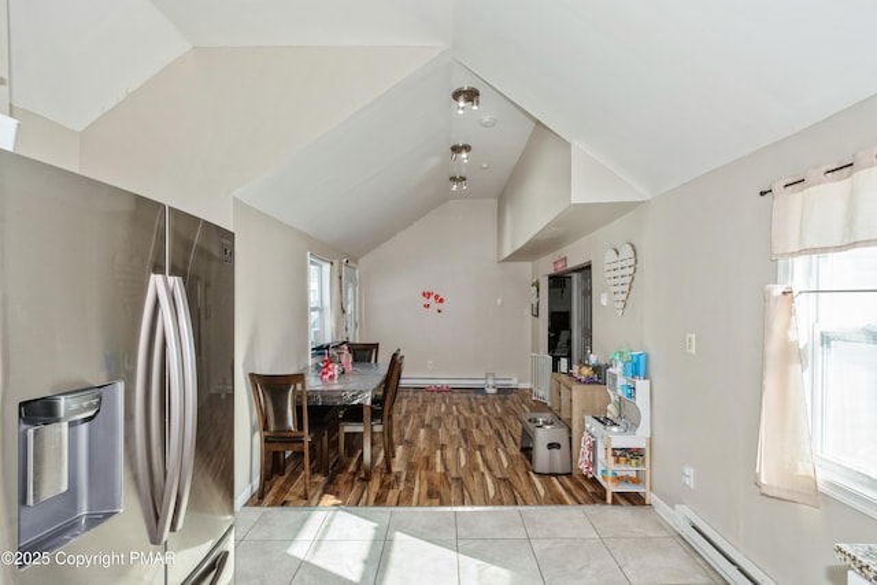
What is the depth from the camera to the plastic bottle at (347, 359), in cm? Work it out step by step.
Opposite edges: (346, 344), (346, 374)
Actual span across the line of sight ≈ 30.5 cm
Span in pixels = 374 - 344 = 30 px
Focal length ≈ 430 px
Depth = focal length * actual span / span in pixels = 430 * 30.5 / 30 = 437.2 cm
